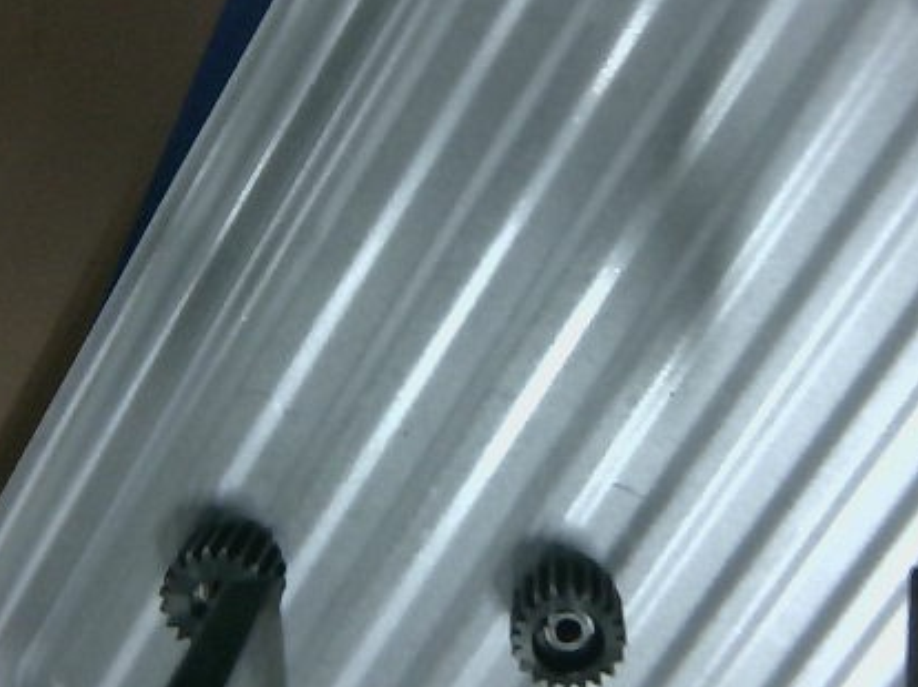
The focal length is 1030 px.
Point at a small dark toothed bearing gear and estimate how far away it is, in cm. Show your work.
Pixel: (568, 626)
Opposite edges: (513, 620), (621, 620)
Apparent span = 621 - 513 = 108 px
Physical span: about 2.0 cm
Distance from the camera = focal length * physical span / apparent span = 1030 * 2.0 / 108 = 19.1 cm
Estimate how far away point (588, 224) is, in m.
0.190
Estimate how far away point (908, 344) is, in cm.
19.1
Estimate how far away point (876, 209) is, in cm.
18.7
